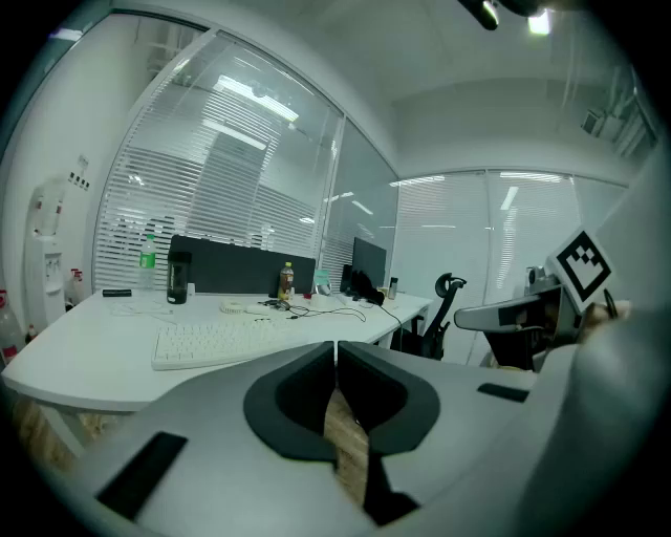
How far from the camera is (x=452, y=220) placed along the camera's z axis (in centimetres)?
161.2

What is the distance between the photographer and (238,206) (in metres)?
0.72

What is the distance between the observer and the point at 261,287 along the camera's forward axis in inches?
31.49

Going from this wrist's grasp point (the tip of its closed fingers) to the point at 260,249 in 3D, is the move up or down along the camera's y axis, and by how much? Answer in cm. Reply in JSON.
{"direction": "up", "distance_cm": 15.5}

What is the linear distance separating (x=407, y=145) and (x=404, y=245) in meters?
1.64

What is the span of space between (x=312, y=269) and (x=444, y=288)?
0.95 meters

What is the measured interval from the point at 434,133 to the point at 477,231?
64.26 inches

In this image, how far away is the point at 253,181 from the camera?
29.82 inches

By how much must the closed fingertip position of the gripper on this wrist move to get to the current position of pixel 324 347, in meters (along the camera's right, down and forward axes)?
(-0.014, -0.002, -0.015)

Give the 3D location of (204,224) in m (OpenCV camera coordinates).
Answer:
(-0.611, -0.200, 0.614)

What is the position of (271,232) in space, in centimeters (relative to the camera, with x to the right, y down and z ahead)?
(-37.0, -20.4, 87.7)

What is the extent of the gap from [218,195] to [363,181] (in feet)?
4.16

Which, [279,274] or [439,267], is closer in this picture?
[279,274]

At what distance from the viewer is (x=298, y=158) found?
0.94m

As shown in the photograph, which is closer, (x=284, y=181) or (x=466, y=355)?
(x=284, y=181)

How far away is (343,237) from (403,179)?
1.57 m

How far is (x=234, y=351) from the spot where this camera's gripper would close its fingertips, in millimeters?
286

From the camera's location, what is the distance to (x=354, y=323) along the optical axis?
25.41 inches

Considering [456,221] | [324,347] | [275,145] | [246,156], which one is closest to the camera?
[324,347]

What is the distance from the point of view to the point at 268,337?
0.35 m

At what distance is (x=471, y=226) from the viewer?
57.93 inches

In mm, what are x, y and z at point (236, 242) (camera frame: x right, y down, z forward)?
(-507, -126, 740)

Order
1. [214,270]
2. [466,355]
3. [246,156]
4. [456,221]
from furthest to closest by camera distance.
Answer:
[456,221] → [466,355] → [246,156] → [214,270]

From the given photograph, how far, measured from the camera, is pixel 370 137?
139.9 centimetres

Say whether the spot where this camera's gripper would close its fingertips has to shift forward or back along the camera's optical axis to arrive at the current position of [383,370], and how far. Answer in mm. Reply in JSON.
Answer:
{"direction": "back", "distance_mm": 45}

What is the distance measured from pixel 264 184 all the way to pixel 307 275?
616 mm

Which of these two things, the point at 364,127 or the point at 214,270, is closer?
the point at 214,270
